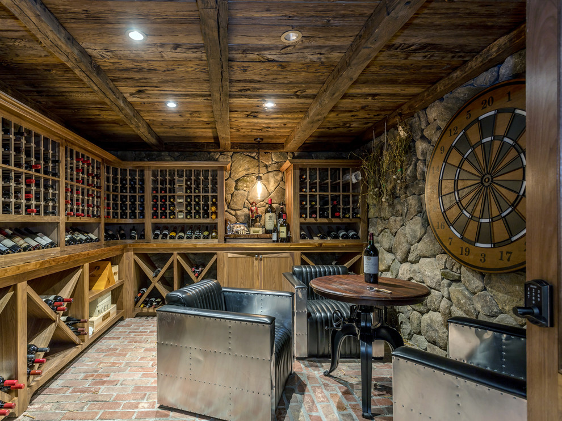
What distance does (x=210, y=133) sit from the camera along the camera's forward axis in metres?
4.27

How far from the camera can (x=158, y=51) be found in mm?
2166

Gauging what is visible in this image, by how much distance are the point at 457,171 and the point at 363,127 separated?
1772mm

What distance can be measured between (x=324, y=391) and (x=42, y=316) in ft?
7.83

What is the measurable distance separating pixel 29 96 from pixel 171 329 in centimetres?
267

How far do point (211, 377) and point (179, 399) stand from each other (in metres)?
0.32

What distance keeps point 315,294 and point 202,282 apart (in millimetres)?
1316

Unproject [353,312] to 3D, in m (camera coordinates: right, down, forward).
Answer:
(0.57, 0.80, 2.44)

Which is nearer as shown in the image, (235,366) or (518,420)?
(518,420)

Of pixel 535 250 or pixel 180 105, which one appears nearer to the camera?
pixel 535 250

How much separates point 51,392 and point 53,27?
251 cm

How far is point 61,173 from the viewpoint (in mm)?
3035

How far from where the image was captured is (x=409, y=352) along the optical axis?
4.60 feet

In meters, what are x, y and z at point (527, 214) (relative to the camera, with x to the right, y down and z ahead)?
(0.86, 0.01, 1.08)

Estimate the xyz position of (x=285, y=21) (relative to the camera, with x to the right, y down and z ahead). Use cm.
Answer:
(3, -114, 187)

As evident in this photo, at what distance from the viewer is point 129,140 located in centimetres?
451

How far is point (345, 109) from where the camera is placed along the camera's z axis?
10.9ft

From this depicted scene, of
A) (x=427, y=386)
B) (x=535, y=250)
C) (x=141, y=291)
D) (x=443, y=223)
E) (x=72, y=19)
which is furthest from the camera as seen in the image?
(x=141, y=291)

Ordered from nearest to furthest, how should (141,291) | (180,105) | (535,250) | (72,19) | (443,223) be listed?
(535,250) < (72,19) < (443,223) < (180,105) < (141,291)

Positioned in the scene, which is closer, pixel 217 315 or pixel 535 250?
pixel 535 250

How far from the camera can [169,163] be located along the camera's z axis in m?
4.37

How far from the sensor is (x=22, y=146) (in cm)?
247

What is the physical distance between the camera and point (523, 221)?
6.16 ft
